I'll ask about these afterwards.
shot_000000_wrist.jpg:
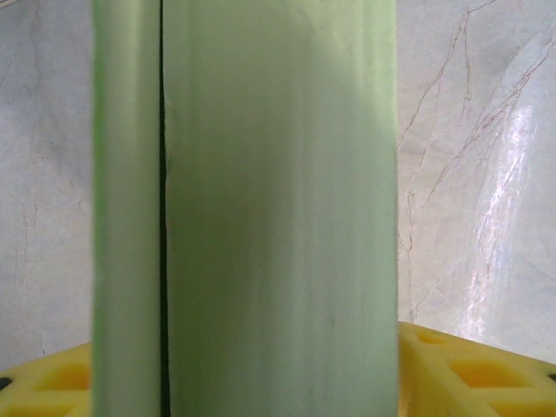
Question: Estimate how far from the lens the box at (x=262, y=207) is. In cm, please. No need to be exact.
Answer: about 6 centimeters

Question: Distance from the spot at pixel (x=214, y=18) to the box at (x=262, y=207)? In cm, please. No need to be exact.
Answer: about 3 centimeters

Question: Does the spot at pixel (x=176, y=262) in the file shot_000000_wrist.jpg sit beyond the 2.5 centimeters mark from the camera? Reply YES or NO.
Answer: YES

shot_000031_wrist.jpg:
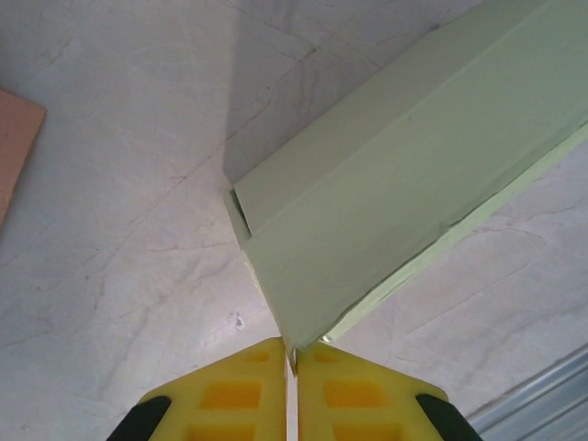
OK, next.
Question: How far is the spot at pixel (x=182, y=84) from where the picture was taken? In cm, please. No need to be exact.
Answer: about 18 centimeters

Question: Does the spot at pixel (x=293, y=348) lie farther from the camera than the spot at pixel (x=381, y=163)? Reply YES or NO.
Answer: NO

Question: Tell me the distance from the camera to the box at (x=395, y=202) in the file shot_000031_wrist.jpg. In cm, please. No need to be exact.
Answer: about 9 centimeters

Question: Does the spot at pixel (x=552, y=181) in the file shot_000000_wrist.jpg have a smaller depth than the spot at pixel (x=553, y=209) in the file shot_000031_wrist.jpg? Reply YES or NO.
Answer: YES

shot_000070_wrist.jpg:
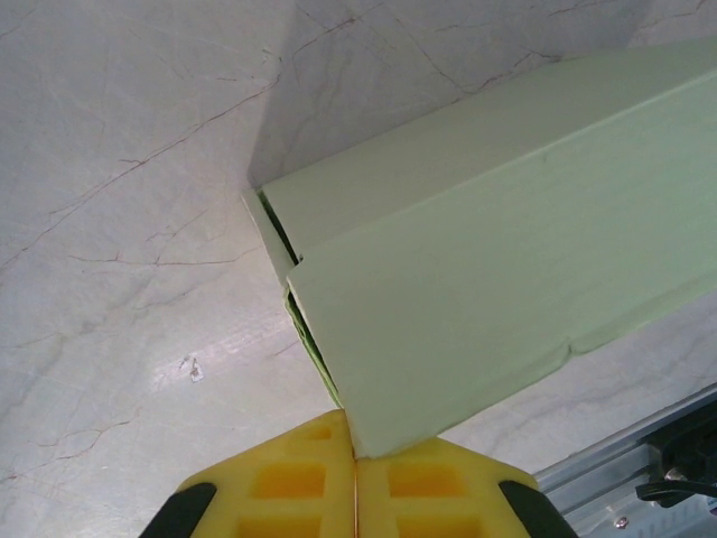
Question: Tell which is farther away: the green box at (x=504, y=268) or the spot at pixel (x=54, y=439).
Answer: the spot at pixel (x=54, y=439)

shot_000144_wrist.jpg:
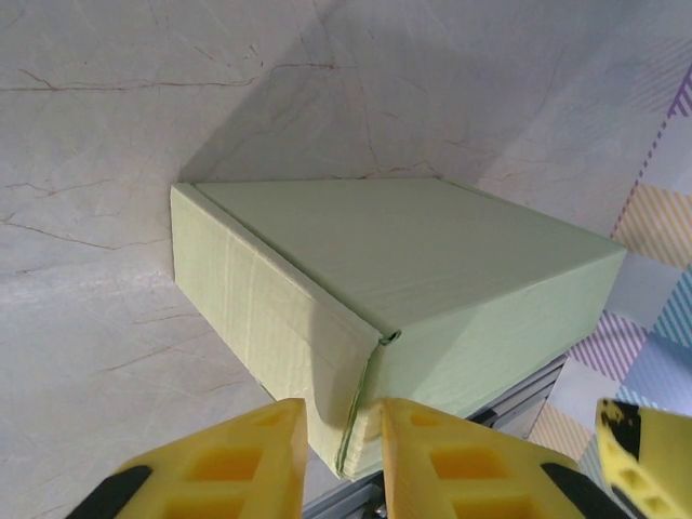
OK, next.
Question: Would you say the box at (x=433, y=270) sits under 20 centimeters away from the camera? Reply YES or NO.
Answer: YES

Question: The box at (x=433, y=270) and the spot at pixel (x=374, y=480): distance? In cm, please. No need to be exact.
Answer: about 32 centimeters

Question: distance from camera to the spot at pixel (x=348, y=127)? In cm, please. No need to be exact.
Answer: about 18 centimeters

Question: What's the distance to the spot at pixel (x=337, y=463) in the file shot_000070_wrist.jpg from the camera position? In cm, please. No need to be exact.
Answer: about 7 centimeters

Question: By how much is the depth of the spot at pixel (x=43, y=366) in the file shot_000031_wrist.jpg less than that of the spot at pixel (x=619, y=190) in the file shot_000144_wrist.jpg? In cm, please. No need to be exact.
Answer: 27 centimeters

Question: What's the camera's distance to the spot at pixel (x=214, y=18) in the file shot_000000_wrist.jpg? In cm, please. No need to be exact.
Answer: about 6 centimeters

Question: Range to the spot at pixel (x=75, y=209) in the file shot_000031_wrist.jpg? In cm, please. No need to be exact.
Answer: about 19 centimeters

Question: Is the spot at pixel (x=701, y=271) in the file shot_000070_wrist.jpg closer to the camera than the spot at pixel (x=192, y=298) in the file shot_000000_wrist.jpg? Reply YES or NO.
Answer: NO

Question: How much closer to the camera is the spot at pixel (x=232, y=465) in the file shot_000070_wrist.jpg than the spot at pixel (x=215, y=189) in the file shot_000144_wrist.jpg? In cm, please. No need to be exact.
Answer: 8 centimeters

